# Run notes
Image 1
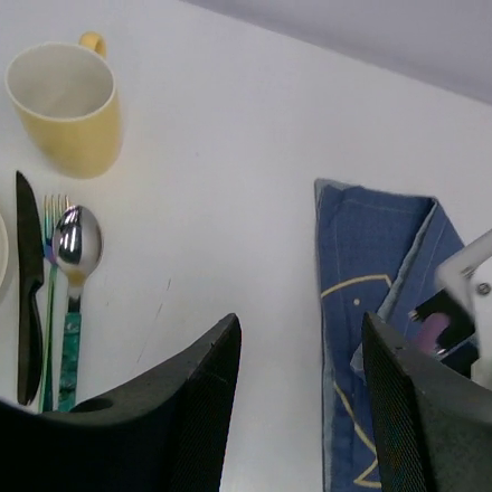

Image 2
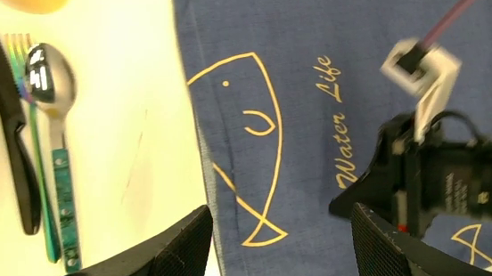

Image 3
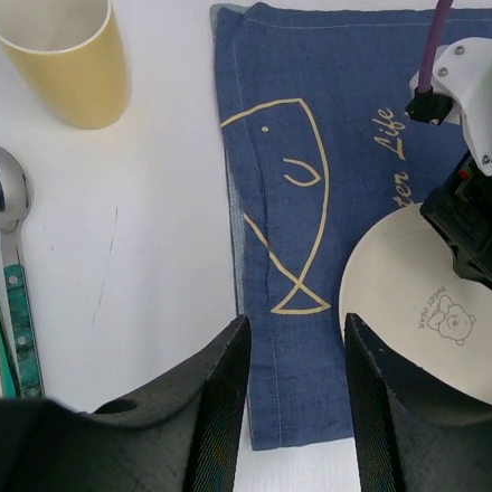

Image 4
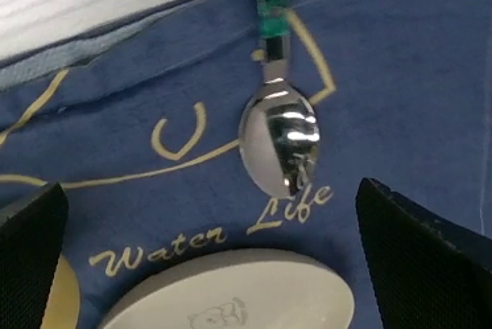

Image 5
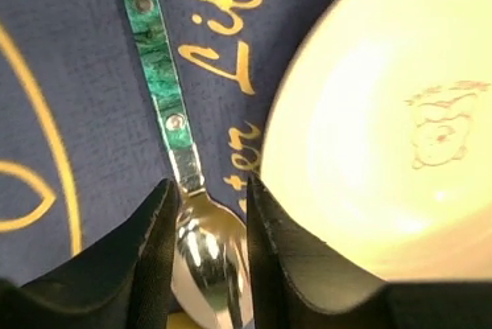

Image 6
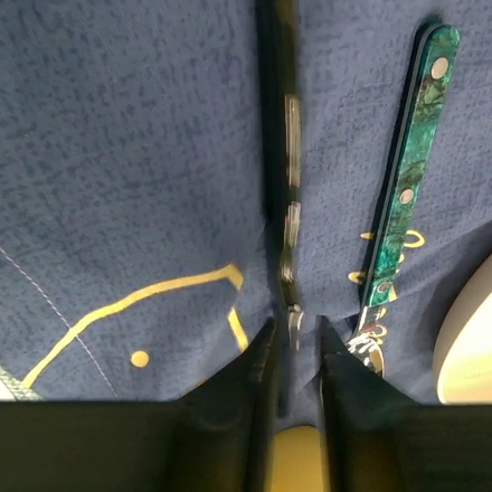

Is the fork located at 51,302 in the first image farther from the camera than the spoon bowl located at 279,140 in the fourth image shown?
Yes

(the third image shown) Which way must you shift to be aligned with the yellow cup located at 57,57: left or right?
Left

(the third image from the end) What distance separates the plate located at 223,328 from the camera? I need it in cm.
40.4 centimeters

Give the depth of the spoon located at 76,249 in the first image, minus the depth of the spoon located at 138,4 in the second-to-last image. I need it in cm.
19.6 centimeters

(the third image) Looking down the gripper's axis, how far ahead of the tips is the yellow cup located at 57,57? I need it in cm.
20.8 centimeters

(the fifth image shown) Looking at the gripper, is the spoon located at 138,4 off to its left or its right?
Left

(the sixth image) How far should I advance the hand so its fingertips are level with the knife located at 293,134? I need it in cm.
3.2 centimeters

